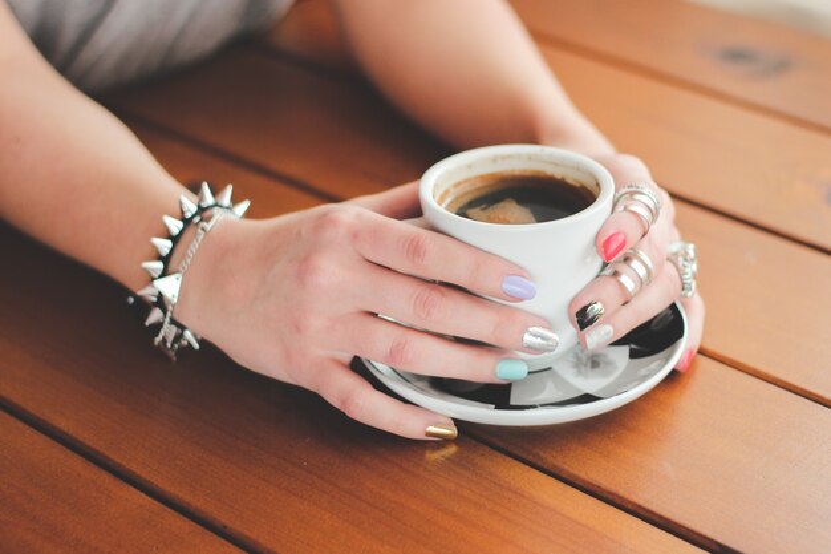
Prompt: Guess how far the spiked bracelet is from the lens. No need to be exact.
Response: 0.72 m

